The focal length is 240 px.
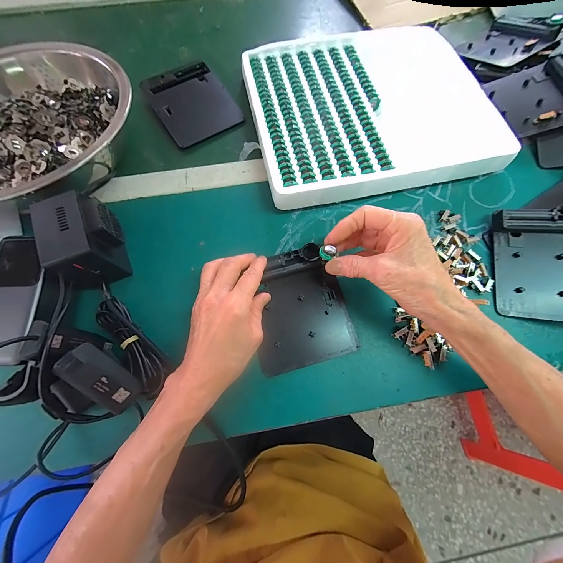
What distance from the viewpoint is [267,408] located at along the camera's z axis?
0.251 m

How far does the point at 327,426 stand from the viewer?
0.356 m

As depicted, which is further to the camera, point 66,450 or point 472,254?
point 472,254

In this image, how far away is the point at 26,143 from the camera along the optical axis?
0.891 ft

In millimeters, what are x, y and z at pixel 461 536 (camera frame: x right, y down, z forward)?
(625, 887, 834)

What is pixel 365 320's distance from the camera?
27.6 cm

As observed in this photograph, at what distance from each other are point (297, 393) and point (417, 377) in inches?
5.18

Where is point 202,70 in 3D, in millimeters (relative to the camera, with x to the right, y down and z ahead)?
(-126, -336, 382)

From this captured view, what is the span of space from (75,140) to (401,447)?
1.230m

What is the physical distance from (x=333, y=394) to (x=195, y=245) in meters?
0.237

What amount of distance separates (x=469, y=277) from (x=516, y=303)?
0.060 meters

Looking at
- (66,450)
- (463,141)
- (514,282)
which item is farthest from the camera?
(463,141)

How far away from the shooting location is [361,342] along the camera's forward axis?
0.878 ft

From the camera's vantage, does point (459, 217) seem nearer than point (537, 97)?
Yes

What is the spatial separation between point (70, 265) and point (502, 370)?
0.394 m

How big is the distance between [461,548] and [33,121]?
4.947 feet

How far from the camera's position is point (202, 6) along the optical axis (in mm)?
455

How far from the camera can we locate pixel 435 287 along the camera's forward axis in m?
0.190

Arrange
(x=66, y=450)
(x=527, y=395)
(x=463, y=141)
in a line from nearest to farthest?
(x=527, y=395) → (x=66, y=450) → (x=463, y=141)

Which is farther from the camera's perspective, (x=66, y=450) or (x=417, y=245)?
(x=66, y=450)

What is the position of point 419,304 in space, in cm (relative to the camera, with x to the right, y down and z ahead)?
(11.5, 1.9, 20.0)

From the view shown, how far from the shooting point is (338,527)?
26.7cm

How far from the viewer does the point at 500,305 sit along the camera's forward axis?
11.04 inches
